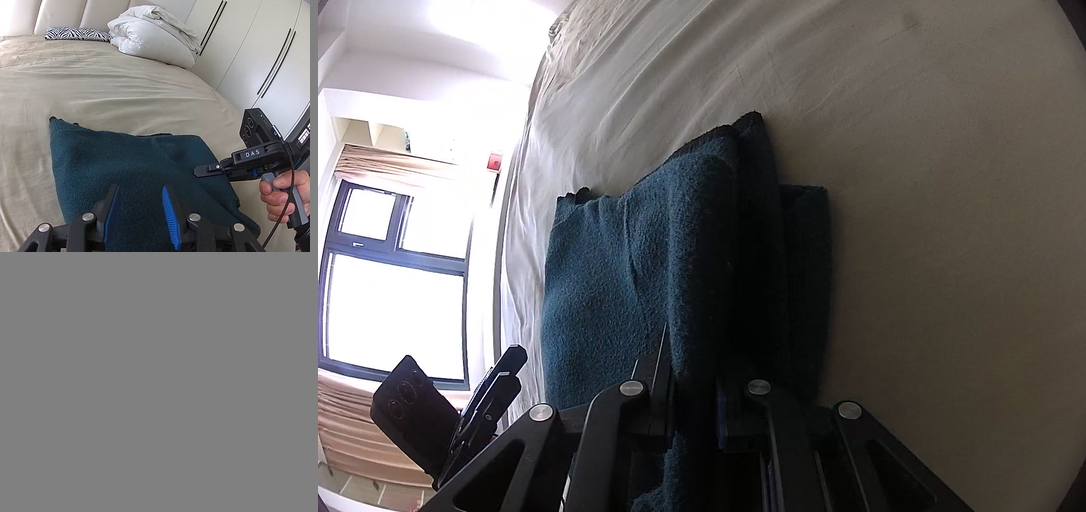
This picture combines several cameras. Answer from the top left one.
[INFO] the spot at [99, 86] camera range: 421 mm
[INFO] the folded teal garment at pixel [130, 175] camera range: 169 mm
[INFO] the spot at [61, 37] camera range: 919 mm
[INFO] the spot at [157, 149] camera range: 248 mm
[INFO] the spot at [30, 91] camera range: 281 mm
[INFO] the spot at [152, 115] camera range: 398 mm
